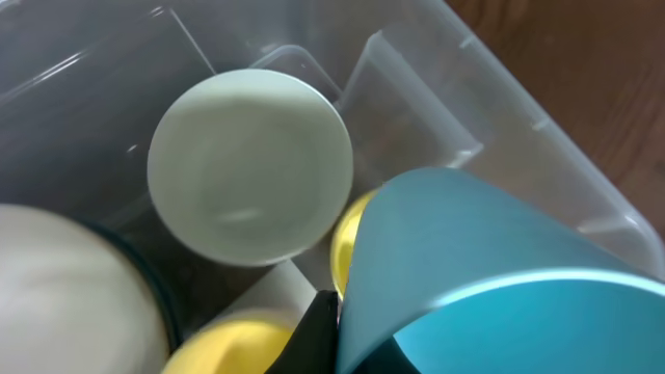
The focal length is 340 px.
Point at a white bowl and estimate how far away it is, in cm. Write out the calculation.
Location: (250, 156)
Opposite edges: (148, 167), (351, 167)
Size in pixels = 351 - 148 = 203 px
True size ≈ 11.7 cm
Depth = focal length · true size / size in pixels = 340 · 11.7 / 203 = 19.6 cm
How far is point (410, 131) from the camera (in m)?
0.290
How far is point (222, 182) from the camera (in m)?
0.208
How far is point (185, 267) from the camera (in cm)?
24.6
